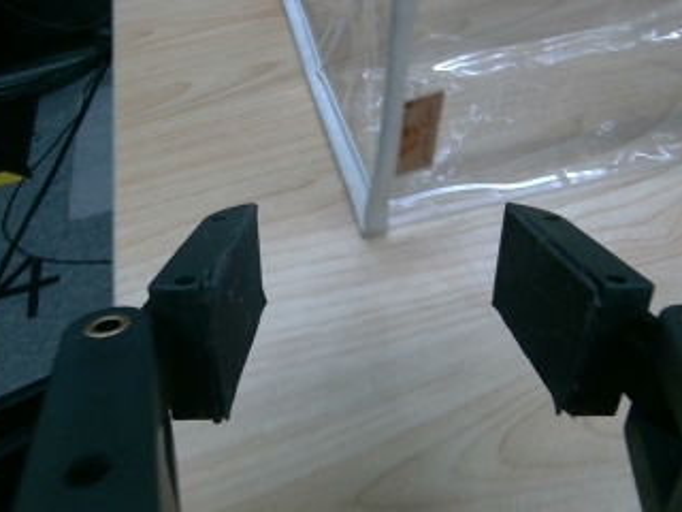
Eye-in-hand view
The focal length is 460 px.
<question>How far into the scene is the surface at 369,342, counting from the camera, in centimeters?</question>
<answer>17 centimeters</answer>
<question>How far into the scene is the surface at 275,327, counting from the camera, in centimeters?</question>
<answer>17 centimeters</answer>
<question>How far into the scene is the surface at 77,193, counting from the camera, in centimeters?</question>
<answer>114 centimeters</answer>
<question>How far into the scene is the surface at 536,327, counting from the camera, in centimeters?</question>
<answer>10 centimeters</answer>
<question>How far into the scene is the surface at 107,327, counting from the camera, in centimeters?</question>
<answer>8 centimeters</answer>
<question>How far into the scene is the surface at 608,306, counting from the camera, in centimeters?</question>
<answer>8 centimeters</answer>
